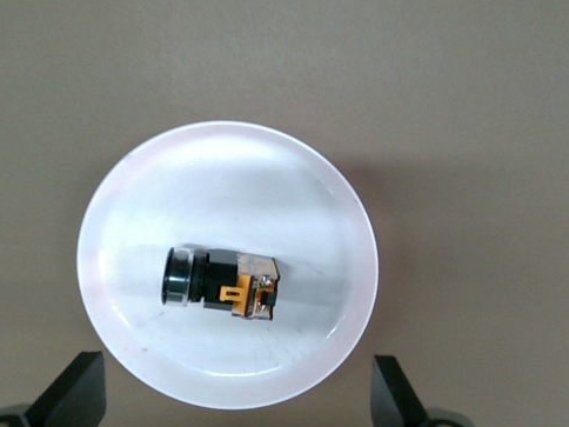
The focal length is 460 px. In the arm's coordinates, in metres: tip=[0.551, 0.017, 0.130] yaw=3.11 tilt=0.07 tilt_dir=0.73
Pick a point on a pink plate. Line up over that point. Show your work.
Pink plate: at (128, 234)
Where the gripper would land: (259, 276)
Error right in the image ~ -0.087 m
Error up in the image ~ 0.017 m
Image right, in the arm's axes = (cos(yaw), sin(yaw)) = (cos(3.11), sin(3.11)) = (-1.000, 0.032)
Image up, in the arm's axes = (-sin(yaw), cos(yaw)) = (-0.032, -1.000)
Move = error right * image right + error up * image up = -0.087 * (-1.000, 0.032) + 0.017 * (-0.032, -1.000) = (0.086, -0.020) m
Target = tip + move = (0.551, 0.017) + (0.086, -0.020) = (0.637, -0.003) m
Distance to move = sqrt(0.086**2 + (-0.020)**2) = 0.088 m
Lined up already (within 0.02 m)? 0.088 >= 0.02, so no
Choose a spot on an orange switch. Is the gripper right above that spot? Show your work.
Orange switch: at (222, 281)
Where the gripper would land: (259, 276)
Error right in the image ~ -0.021 m
Error up in the image ~ -0.003 m
Image right, in the arm's axes = (cos(yaw), sin(yaw)) = (cos(3.11), sin(3.11)) = (-1.000, 0.032)
Image up, in the arm's axes = (-sin(yaw), cos(yaw)) = (-0.032, -1.000)
Move = error right * image right + error up * image up = -0.021 * (-1.000, 0.032) + (-0.003) * (-0.032, -1.000) = (0.021, 0.002) m
Target = tip + move = (0.551, 0.017) + (0.021, 0.002) = (0.572, 0.019) m
Distance to move = sqrt(0.021**2 + 0.002**2) = 0.021 m
Lined up (within 0.02 m)? 0.021 >= 0.02, so no
